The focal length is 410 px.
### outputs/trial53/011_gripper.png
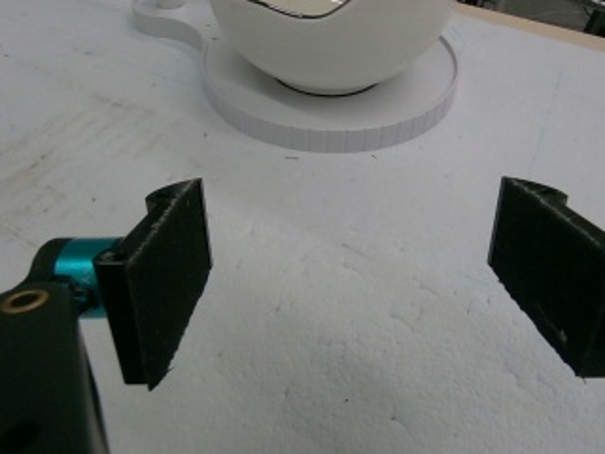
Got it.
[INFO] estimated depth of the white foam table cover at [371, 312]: 0.163 m
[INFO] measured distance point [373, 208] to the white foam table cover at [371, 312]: 0.057 m
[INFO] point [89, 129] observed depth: 0.239 m
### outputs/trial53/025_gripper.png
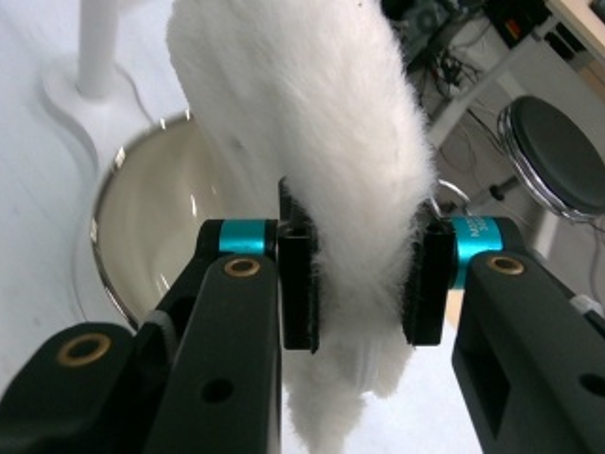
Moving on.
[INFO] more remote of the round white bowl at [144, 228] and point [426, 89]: Point [426, 89]
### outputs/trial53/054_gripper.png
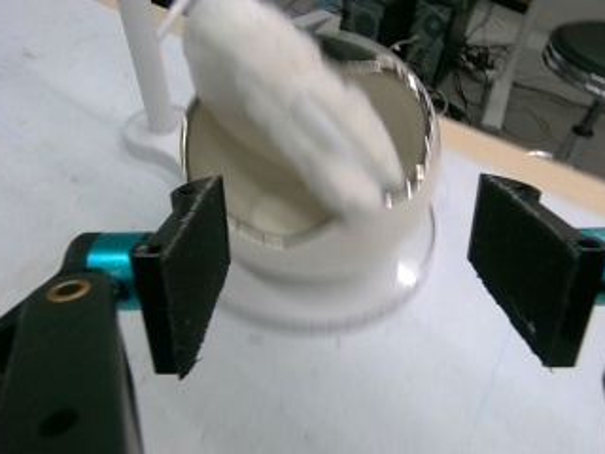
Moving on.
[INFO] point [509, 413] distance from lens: 0.201 m
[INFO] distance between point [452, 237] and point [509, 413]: 0.117 m
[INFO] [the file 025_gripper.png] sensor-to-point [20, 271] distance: 0.225 m
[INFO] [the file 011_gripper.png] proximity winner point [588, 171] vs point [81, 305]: Point [81, 305]
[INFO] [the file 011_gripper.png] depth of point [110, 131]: 0.238 m
